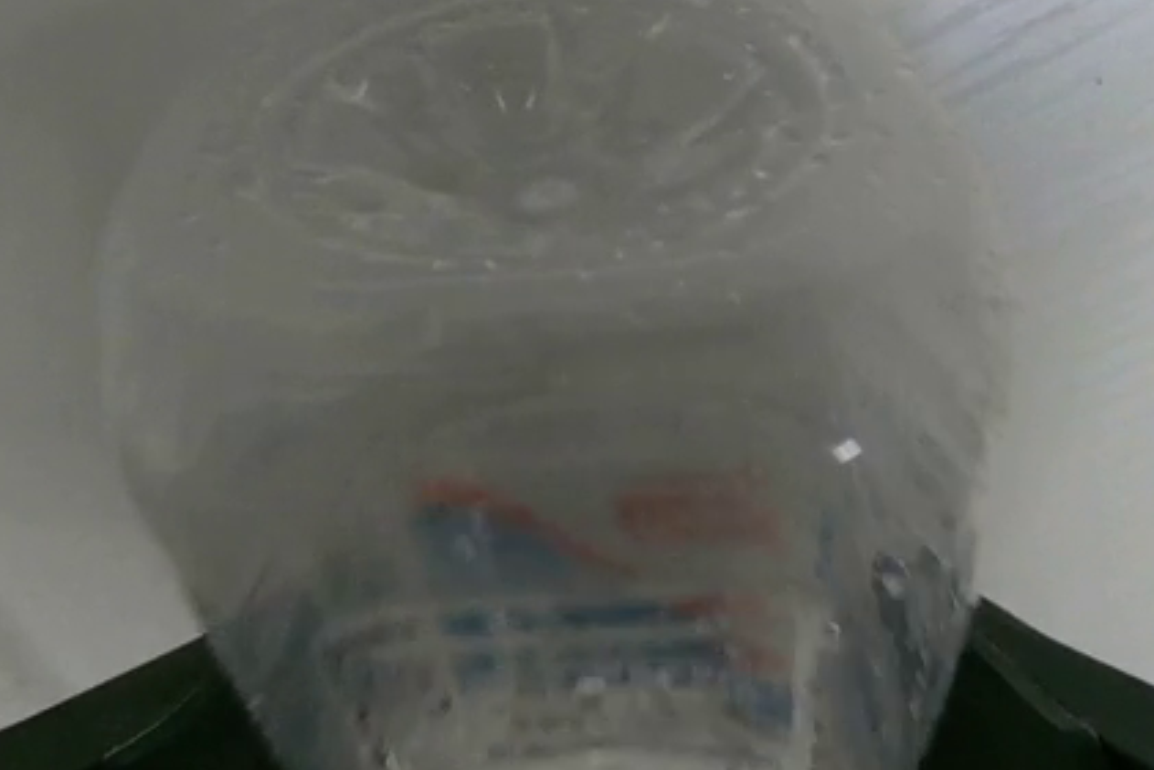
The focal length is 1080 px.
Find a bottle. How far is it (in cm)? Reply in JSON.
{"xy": [549, 300], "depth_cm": 11.5}
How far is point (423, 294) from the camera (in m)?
0.116
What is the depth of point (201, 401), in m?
0.129
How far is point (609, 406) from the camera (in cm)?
12.5
